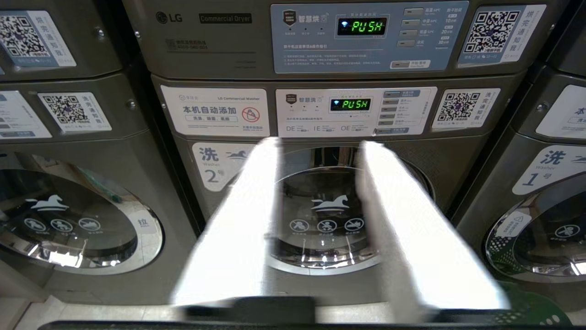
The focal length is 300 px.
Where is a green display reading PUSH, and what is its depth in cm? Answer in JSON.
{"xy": [342, 104], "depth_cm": 53.4}
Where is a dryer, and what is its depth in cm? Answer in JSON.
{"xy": [98, 235], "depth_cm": 84.8}
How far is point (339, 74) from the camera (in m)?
0.49
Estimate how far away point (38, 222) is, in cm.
81.6
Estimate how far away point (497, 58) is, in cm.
48.7
